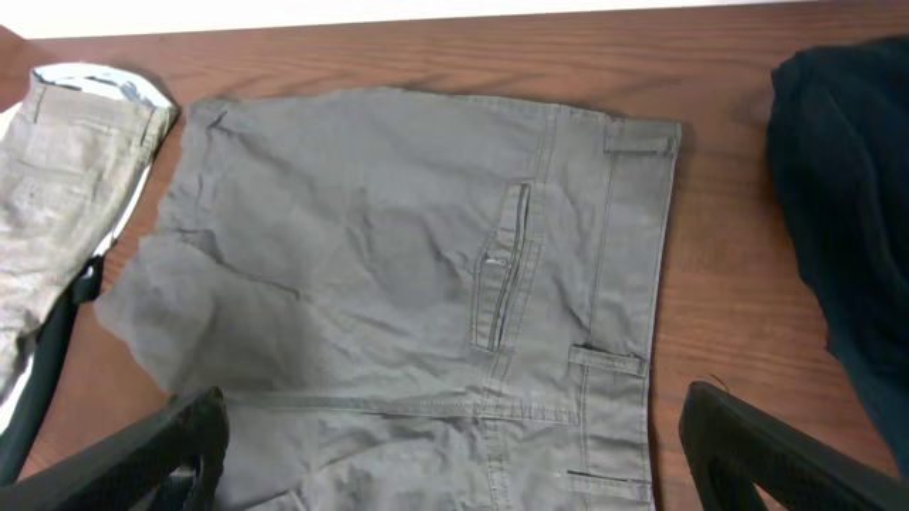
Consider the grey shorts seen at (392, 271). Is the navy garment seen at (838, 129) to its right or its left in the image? Right
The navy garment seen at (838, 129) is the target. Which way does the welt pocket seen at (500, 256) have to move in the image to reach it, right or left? Right
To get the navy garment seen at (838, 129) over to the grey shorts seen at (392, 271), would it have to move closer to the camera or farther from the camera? Farther
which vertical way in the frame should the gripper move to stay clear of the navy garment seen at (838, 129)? Down
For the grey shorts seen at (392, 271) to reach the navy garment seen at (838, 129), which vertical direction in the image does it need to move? Up
